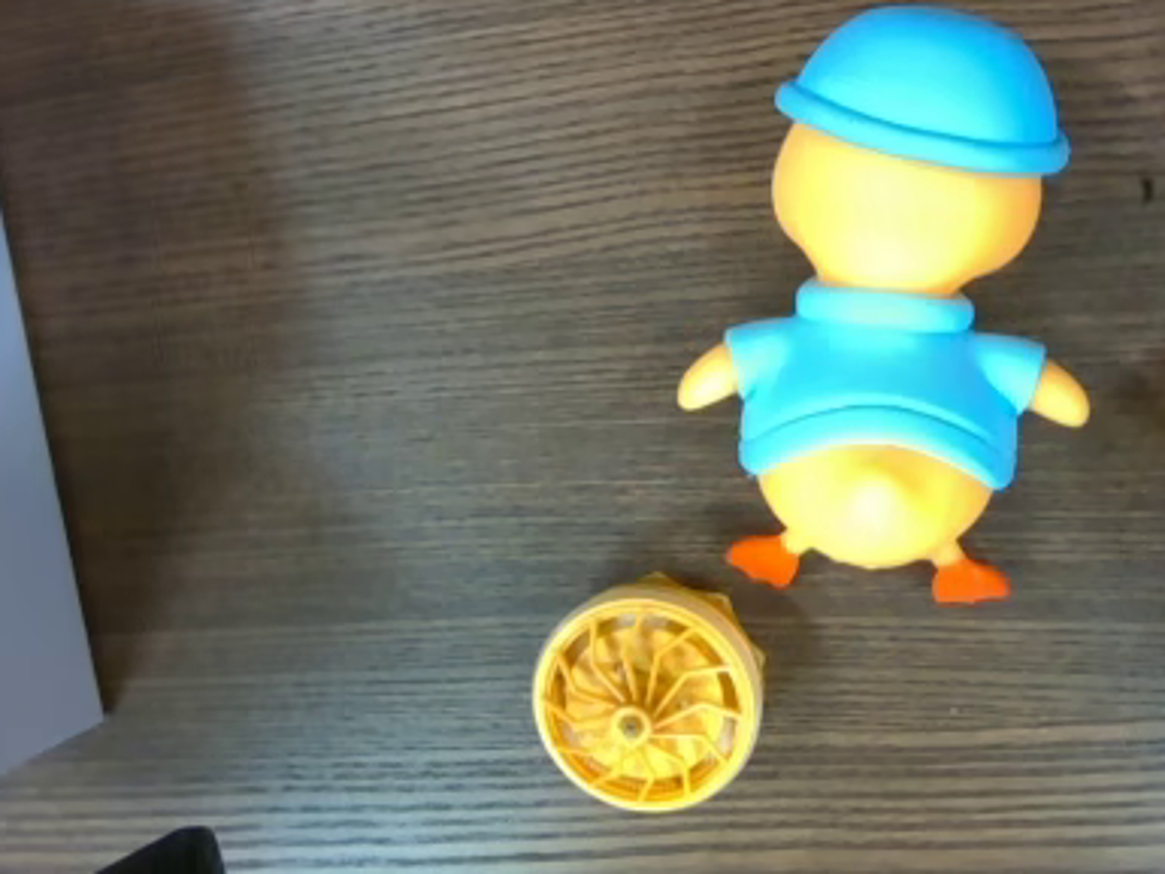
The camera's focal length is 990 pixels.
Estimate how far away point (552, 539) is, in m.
0.24
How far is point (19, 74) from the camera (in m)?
0.23
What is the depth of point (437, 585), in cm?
24.3
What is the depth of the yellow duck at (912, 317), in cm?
17.6
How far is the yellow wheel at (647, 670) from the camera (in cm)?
22.5
